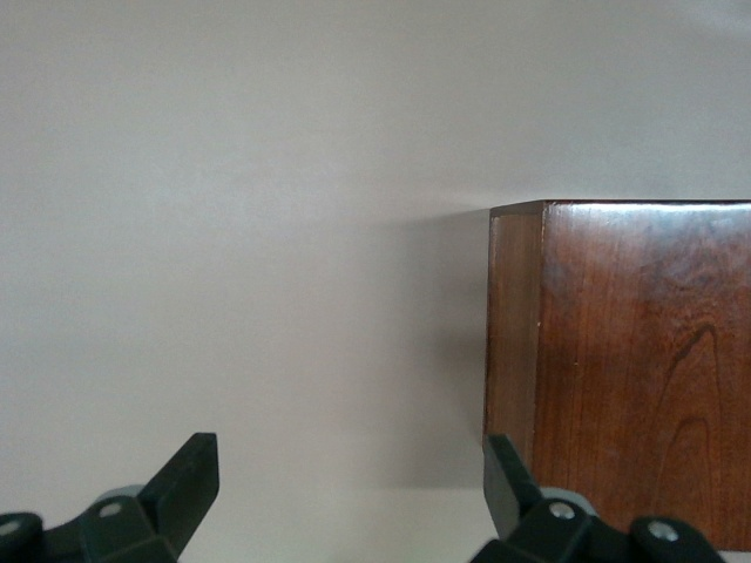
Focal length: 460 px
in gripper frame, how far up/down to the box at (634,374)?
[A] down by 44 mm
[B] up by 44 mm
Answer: [A] down by 44 mm
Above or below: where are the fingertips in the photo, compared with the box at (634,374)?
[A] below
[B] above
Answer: [A] below
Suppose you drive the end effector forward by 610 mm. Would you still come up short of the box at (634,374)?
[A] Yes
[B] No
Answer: [B] No
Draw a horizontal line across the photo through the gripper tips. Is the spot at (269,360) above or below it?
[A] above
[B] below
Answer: [A] above
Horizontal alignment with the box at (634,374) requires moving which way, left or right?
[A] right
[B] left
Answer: [A] right
